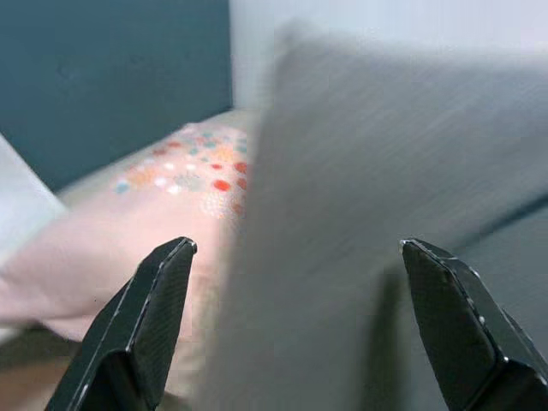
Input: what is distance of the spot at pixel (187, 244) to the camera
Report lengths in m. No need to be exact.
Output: 0.11 metres
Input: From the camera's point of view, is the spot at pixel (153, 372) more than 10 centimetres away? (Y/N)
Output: N
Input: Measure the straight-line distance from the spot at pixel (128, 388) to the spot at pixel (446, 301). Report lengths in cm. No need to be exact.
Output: 7 centimetres
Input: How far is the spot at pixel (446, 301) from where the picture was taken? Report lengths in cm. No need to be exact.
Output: 8 centimetres
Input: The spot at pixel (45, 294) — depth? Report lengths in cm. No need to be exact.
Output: 53 centimetres
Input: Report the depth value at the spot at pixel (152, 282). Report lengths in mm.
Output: 81 millimetres
